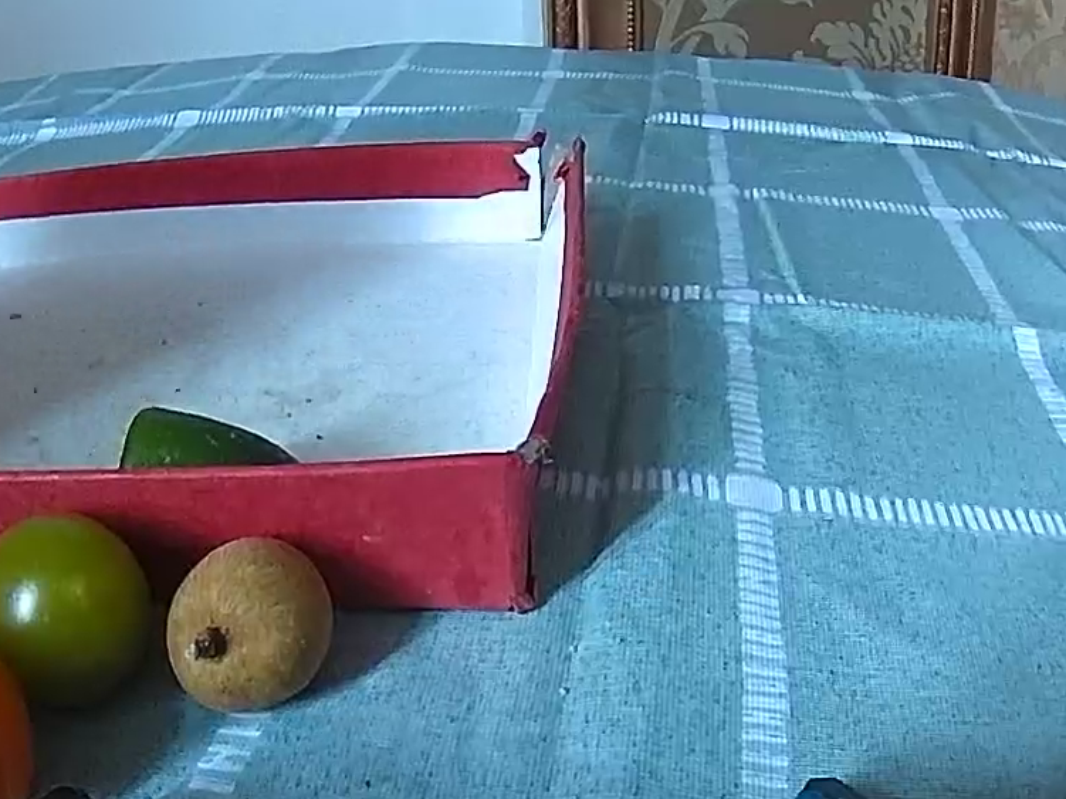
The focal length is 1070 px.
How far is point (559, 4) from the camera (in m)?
0.79
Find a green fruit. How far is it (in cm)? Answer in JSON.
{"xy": [198, 440], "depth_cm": 19.8}
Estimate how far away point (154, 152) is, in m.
0.48
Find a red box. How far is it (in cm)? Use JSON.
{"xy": [33, 496], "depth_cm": 18.7}
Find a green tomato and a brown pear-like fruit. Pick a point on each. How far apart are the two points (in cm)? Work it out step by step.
Green tomato: pixel (58, 608), depth ≈ 16.6 cm
Brown pear-like fruit: pixel (250, 622), depth ≈ 17.2 cm
Gap in the image plane ≈ 3.2 cm
Depth gap = 17.2 - 16.6 = 0.6 cm
Distance = √(gap in the image plane² + depth gap²) = √(3.2² + 0.6²) = 3.3 cm
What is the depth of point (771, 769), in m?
0.17
